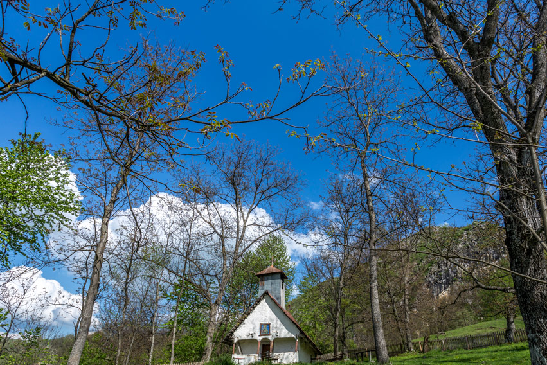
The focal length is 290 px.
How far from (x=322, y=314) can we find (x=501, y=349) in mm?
15114

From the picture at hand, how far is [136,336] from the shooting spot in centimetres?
3042

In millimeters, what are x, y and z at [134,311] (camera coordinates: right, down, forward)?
(-13916, 13039, 28910)

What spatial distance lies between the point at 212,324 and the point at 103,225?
8.57 m

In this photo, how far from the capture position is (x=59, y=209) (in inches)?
674

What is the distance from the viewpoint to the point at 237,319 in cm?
2418

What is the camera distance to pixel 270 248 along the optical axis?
3088cm

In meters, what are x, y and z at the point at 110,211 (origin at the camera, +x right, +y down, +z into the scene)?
(-6.21, 1.12, 11.21)

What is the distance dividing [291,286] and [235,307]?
6710 millimetres

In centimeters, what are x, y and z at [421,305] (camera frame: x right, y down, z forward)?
(1456, 1208, 2702)

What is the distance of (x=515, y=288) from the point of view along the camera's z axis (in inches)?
212

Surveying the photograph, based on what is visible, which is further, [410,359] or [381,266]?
[381,266]

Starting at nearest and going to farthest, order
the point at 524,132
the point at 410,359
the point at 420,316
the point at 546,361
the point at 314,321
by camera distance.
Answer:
the point at 524,132 < the point at 546,361 < the point at 410,359 < the point at 420,316 < the point at 314,321

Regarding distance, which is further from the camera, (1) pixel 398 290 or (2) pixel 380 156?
(1) pixel 398 290

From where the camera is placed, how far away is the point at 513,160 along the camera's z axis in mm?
4656

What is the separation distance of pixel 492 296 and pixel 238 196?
19482mm

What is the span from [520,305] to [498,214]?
3446 millimetres

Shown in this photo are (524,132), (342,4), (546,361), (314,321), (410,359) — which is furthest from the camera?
(314,321)

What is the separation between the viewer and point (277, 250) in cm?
3378

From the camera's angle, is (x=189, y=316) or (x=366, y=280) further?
(x=189, y=316)

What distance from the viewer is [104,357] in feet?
92.0

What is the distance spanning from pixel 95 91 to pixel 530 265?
721cm

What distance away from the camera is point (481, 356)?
1367cm
